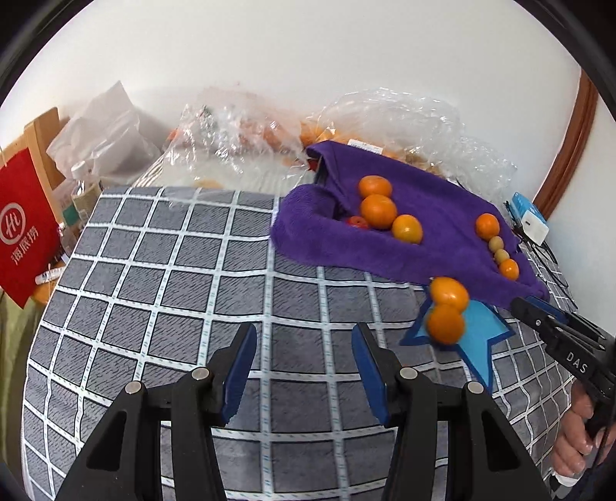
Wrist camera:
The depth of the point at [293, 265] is 19.6 centimeters.
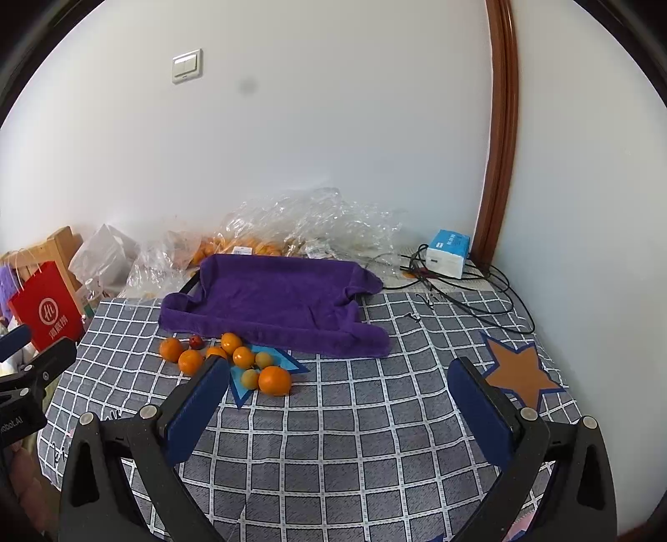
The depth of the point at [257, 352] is 36.5 centimeters.
